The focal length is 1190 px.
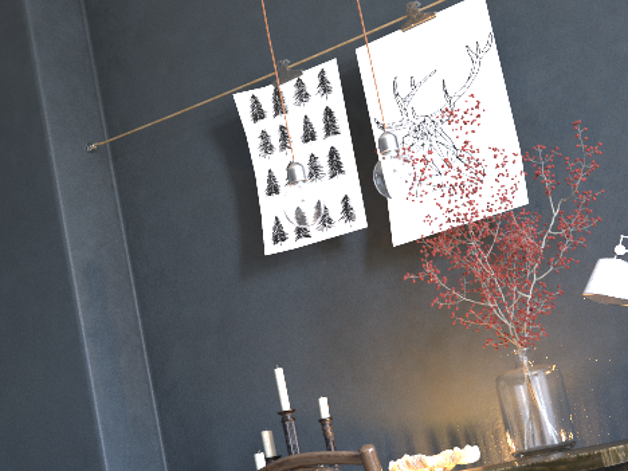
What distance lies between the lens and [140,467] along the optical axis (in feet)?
13.7

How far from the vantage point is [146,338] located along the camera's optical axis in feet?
14.4

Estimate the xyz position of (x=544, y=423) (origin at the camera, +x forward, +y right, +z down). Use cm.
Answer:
(311, 60, 49)

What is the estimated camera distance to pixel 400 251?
3765 mm

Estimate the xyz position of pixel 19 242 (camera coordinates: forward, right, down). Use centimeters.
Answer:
(437, -109, 2)

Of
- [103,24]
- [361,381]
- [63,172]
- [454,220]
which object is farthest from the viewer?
[103,24]

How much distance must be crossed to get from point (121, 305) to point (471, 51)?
1619 millimetres

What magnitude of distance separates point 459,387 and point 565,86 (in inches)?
36.9

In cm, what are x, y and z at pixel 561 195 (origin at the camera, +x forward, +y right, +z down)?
(347, 71, -11)

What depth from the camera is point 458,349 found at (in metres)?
3.63

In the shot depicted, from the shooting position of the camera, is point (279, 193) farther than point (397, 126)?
Yes

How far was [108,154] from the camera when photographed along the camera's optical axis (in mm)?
4531

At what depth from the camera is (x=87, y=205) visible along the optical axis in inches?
172

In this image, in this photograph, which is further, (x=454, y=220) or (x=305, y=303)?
(x=305, y=303)

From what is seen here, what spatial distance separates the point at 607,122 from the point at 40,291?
2085 millimetres

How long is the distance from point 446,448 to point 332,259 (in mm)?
728

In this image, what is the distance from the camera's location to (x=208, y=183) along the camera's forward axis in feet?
13.9

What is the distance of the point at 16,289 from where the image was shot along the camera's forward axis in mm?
4367

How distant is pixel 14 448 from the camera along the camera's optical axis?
14.2 ft

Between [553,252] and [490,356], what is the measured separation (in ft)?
1.19

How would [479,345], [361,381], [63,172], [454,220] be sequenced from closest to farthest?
[454,220], [479,345], [361,381], [63,172]

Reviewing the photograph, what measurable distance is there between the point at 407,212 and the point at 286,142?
0.53 metres
